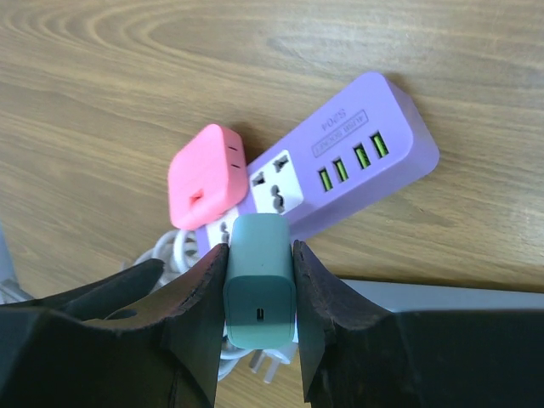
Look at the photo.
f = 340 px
The picture puts point (520, 235) at a depth of 6.9 in.
A string stretched from point (520, 235) to point (269, 338) would measure 5.6 in.
The depth of point (366, 171) is 6.0 in.
